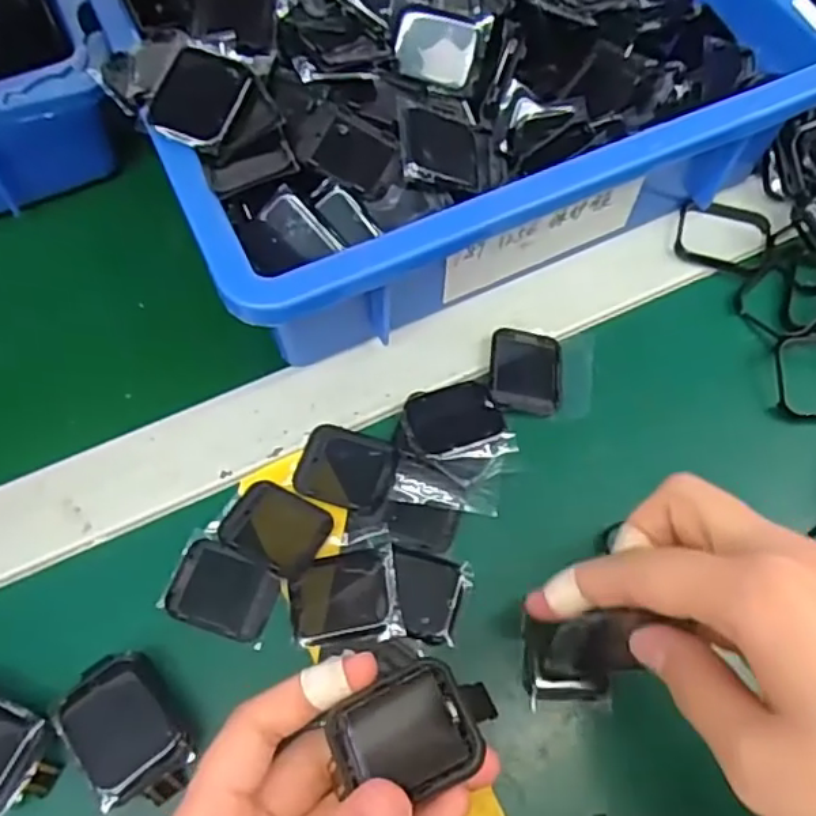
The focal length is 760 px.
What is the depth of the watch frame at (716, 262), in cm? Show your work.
Edges: (676, 226), (773, 247)
True span ≈ 4.8 cm
Span in pixels = √((773 − 676)² + (247 − 226)²) = 99 px
Depth = focal length × true span / span in pixels = 760 × 4.8 / 99 = 36.8 cm
